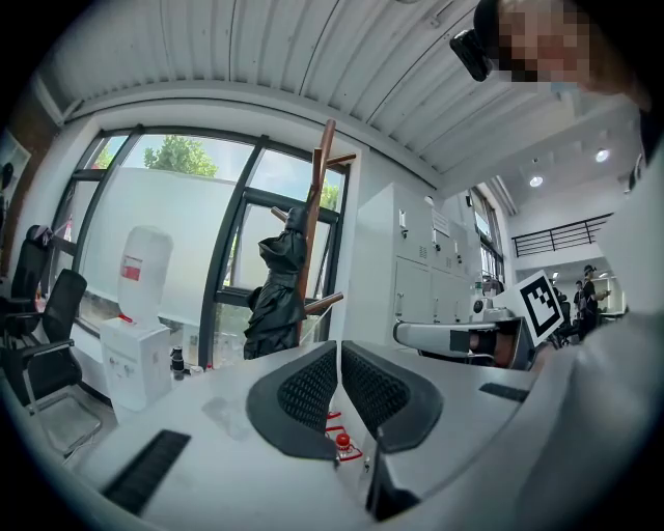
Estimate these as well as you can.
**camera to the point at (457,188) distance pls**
about 5.1 ft

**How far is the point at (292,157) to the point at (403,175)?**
about 4.0 ft

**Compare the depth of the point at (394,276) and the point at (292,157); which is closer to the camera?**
the point at (394,276)

